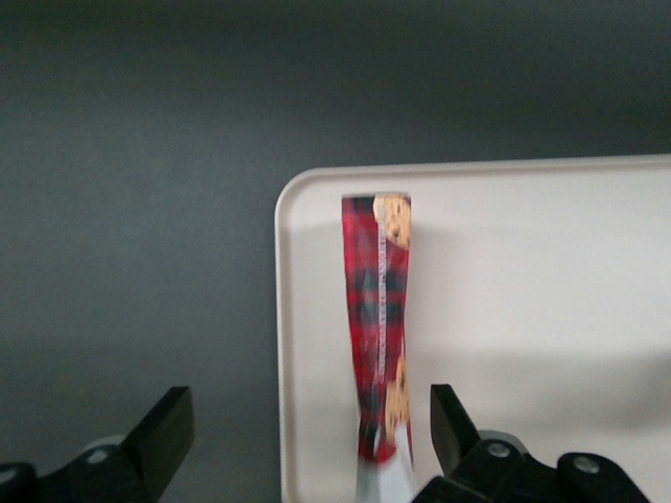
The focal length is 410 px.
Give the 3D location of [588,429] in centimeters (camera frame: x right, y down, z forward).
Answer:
(18.3, 12.6, 29.5)

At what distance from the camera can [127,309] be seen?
0.31 meters

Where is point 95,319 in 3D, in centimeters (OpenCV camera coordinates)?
(-18.6, 4.8, 31.0)

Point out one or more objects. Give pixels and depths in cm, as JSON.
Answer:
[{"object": "box", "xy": [379, 335], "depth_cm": 22.0}, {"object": "tray", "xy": [523, 314], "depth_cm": 30.0}]

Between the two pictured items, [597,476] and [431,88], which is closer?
[597,476]

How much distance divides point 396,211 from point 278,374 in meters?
0.16

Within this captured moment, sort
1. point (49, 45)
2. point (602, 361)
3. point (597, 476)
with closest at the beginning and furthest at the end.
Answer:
1. point (597, 476)
2. point (602, 361)
3. point (49, 45)

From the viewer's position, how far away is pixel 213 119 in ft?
1.04

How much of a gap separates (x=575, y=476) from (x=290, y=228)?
0.24 m

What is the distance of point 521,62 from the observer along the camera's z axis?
0.31m

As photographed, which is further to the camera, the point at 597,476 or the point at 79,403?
the point at 79,403

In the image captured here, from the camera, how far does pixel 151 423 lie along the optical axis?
120mm

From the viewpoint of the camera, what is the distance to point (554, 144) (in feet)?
1.01

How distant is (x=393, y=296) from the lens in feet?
0.73

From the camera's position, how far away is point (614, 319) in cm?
29.8

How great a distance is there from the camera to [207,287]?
309 mm

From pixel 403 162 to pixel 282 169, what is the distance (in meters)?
0.09

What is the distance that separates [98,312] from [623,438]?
0.40 metres
